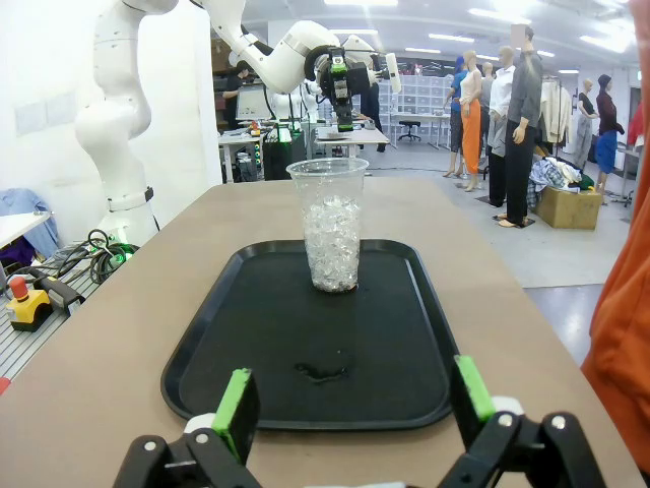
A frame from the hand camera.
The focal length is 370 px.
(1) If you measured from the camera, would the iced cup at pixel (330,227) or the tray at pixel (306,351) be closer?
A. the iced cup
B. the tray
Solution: B. the tray
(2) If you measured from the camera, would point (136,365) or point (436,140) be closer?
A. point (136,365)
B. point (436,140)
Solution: A. point (136,365)
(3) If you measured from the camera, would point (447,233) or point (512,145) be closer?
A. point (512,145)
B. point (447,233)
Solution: B. point (447,233)
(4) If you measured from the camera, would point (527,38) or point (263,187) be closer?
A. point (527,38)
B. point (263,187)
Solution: B. point (263,187)
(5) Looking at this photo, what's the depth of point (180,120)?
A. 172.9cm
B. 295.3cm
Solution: A. 172.9cm
